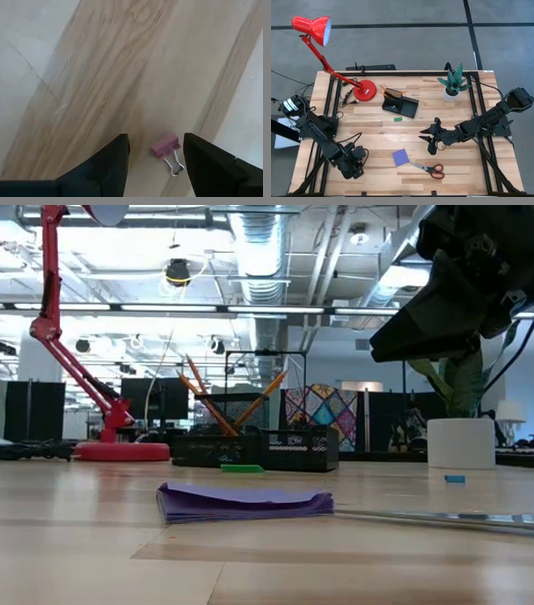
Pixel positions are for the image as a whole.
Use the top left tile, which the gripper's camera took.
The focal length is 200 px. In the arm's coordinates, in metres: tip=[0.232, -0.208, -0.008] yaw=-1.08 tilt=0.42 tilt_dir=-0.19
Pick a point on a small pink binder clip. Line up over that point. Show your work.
Small pink binder clip: pixel (165, 146)
Spot straight below the gripper: (157, 142)
Offset right in the picture ~ 0.005 m
Offset up in the picture ~ -0.003 m
Picture right, in the arm's axes = (cos(yaw), sin(yaw)) = (cos(-1.08), sin(-1.08)) = (0.471, -0.882)
Picture up, in the arm's axes = (-sin(yaw), cos(yaw)) = (0.882, 0.471)
Move = offset right * picture right + offset up * picture up = 0.005 * (0.471, -0.882) + (-0.003) * (0.882, 0.471) = (0.000, -0.006) m
New position = tip + move = (0.232, -0.208) + (0.000, -0.006) = (0.232, -0.214) m
Length of the move = sqrt(0.000**2 + (-0.006)**2) = 0.006 m
Already lined up (within 0.02 m)? 0.006 < 0.02, so yes
